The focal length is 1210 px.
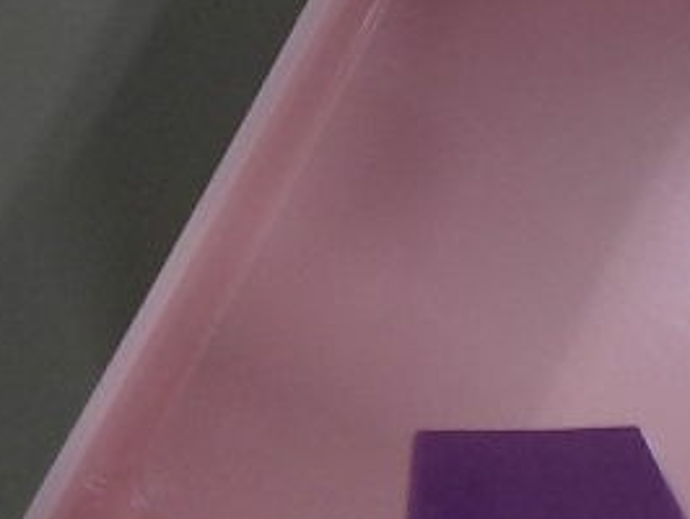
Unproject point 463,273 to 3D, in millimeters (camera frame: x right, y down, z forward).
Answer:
(34, 4, 343)

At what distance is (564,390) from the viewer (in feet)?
1.127

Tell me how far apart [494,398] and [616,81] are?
3.89 inches

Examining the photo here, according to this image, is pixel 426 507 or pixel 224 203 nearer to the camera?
pixel 426 507

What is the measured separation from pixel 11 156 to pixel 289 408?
103 millimetres

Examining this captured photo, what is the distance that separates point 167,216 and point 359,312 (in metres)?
0.060

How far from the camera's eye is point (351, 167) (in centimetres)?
34.3

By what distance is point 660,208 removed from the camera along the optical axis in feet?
1.136

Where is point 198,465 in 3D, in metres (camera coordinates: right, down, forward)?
(-0.040, 0.056, 0.339)

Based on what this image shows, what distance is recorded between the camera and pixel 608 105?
1.136 feet

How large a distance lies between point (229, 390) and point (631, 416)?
11.5 centimetres

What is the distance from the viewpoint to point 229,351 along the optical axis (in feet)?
1.116

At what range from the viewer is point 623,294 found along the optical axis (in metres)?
0.345

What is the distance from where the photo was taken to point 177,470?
0.339 metres

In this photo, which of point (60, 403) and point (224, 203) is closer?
point (224, 203)

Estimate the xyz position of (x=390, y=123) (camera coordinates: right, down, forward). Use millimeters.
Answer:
(13, -39, 344)

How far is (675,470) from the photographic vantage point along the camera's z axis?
1.131ft

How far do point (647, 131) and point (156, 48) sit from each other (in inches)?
5.61

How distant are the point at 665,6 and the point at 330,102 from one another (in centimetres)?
10.3

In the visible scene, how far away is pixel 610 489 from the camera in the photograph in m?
0.156

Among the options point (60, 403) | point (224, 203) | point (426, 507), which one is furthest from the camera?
point (60, 403)

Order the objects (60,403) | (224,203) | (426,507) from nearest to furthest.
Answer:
(426,507)
(224,203)
(60,403)
